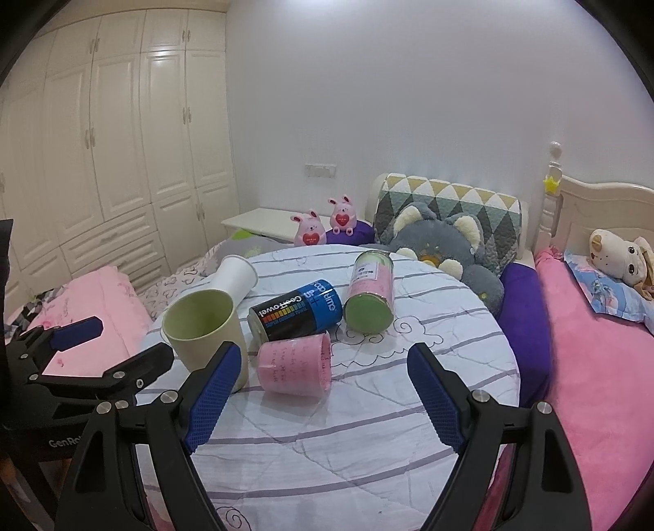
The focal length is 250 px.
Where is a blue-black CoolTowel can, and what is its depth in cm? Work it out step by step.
Location: (307, 310)
Opposite edges: (252, 333), (339, 298)
Size in the image = sqrt((339 - 252)^2 + (333 - 298)^2) = 94 px
Physical size ≈ 11.6 cm
Distance = focal length * physical size / size in the image = 250 * 11.6 / 94 = 30.9 cm
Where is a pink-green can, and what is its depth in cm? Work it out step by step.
Location: (368, 305)
Opposite edges: (348, 292), (393, 291)
Size in the image = sqrt((393 - 348)^2 + (292 - 291)^2) = 45 px
Physical size ≈ 5.8 cm
Distance = focal length * physical size / size in the image = 250 * 5.8 / 45 = 32.2 cm
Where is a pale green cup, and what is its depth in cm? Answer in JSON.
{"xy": [203, 320], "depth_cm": 25.8}
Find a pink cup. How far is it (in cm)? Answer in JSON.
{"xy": [291, 366], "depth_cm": 22.6}
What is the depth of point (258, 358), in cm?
23.7
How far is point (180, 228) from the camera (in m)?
1.717
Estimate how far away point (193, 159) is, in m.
1.604
